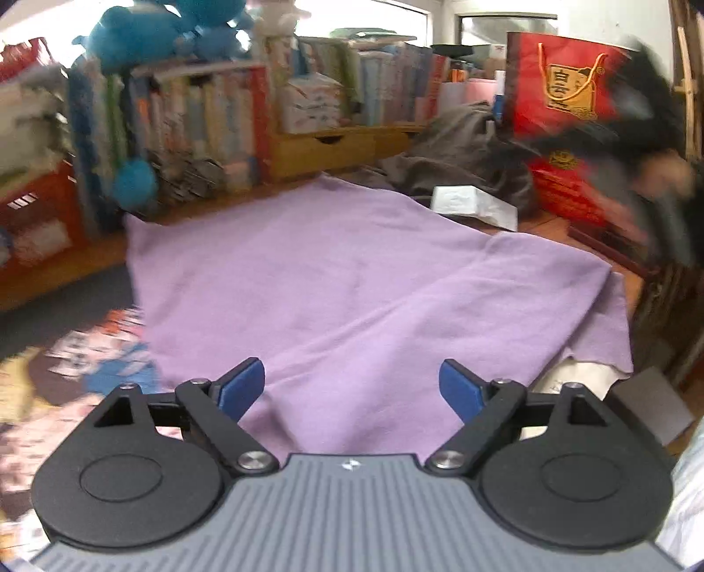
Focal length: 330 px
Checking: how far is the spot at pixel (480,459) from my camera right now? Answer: 0.061 m.
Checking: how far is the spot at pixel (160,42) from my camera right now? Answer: 0.353 m.
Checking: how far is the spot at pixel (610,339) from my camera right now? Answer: 0.220 m.
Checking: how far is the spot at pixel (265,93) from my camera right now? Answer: 0.513 m.
